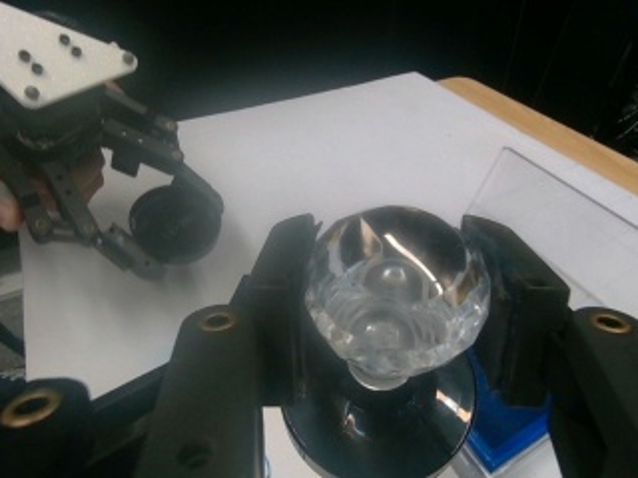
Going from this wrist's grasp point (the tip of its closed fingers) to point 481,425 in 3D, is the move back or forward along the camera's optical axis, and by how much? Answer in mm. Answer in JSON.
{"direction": "forward", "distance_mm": 104}

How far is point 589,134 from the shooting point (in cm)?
148.5

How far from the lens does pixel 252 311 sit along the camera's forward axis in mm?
77

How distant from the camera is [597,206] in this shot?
23.0 cm

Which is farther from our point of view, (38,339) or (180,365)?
(38,339)

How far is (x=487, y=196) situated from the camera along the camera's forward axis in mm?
287

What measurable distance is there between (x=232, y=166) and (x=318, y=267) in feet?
1.17

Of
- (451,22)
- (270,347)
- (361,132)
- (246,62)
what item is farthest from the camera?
(451,22)

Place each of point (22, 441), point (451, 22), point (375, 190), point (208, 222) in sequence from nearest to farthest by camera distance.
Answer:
point (22, 441) → point (208, 222) → point (375, 190) → point (451, 22)

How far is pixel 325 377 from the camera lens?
0.318ft

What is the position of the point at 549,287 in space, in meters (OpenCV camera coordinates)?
(0.040, 0.009, 0.072)

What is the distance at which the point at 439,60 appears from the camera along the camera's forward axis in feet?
4.78

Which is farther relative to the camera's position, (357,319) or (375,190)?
(375,190)

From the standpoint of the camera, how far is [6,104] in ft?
0.78

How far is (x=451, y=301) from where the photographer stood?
78 mm

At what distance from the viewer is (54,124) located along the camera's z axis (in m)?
0.25

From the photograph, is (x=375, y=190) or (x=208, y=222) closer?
(x=208, y=222)

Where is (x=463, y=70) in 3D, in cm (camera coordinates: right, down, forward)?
(50.3, -58.4, 146.2)

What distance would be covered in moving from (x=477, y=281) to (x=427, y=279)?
0.033ft

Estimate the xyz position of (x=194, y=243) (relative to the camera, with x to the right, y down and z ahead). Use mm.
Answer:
(-74, 3, 266)

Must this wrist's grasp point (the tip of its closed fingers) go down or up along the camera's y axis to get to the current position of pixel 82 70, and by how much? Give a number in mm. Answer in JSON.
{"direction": "up", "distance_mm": 91}

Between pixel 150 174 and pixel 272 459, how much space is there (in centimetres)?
29.2

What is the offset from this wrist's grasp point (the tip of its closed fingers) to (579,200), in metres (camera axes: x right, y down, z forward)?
(0.133, -0.031, 0.127)

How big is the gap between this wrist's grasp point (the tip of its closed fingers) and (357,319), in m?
0.03

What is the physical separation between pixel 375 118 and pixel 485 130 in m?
0.13

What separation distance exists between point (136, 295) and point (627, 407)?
303 mm

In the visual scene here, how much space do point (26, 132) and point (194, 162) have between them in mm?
196
